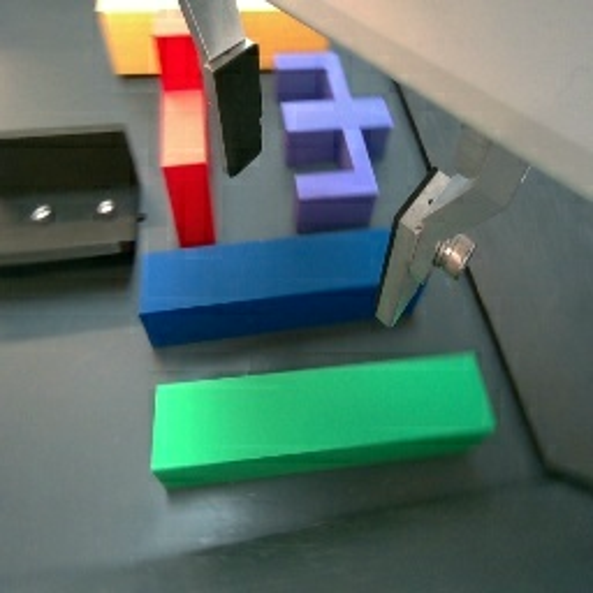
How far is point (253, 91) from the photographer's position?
0.156m

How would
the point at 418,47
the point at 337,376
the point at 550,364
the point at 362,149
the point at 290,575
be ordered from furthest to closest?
the point at 362,149, the point at 550,364, the point at 337,376, the point at 290,575, the point at 418,47

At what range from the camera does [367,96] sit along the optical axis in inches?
15.77

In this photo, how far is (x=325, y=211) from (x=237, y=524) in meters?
0.189

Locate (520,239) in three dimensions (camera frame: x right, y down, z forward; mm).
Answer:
(178, -33, 277)

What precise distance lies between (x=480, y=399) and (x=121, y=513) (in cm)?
22.5

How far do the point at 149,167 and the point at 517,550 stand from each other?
0.348 m

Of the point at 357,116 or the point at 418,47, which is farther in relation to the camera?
the point at 357,116

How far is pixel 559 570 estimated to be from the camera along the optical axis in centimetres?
17.9

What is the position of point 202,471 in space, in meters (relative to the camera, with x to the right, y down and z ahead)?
(-0.050, 0.075, 0.205)

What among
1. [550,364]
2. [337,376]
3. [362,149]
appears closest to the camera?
[337,376]

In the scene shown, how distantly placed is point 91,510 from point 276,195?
0.229 metres

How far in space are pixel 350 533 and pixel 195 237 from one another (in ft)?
0.650

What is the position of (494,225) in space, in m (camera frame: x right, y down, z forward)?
(0.168, -0.043, 0.294)

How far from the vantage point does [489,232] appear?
0.296 metres

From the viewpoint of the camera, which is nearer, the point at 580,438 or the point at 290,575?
the point at 290,575

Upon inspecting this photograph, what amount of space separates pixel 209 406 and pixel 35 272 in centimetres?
18.0

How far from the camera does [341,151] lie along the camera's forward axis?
1.109ft

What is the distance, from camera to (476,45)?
6.0cm

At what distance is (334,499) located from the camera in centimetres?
22.7

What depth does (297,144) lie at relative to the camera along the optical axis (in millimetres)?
334

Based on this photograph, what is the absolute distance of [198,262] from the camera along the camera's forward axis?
24.9 centimetres
